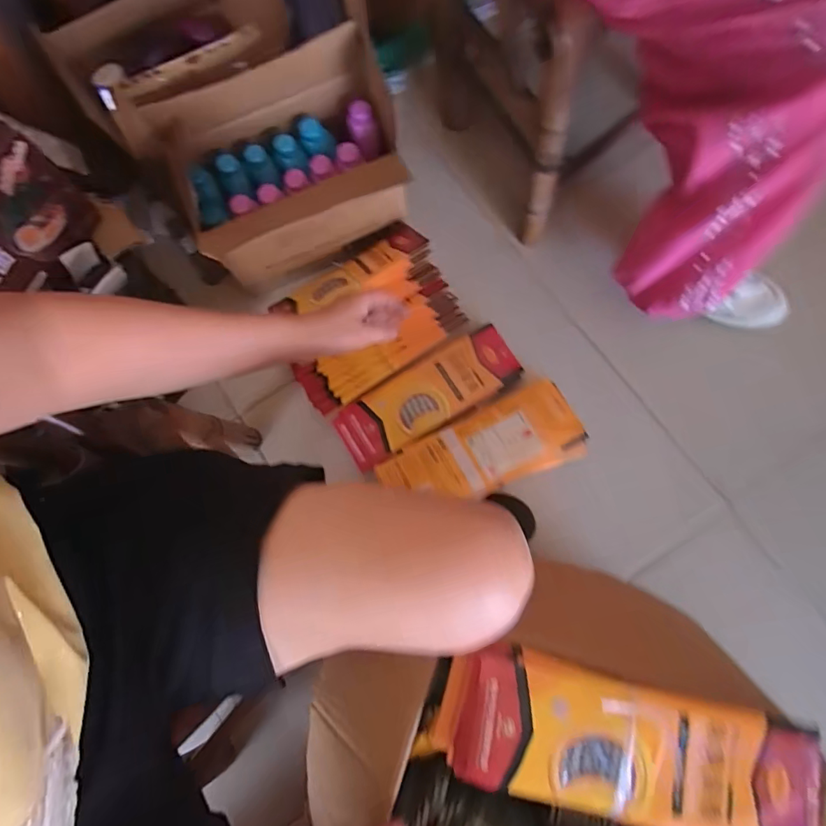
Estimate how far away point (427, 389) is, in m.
0.787
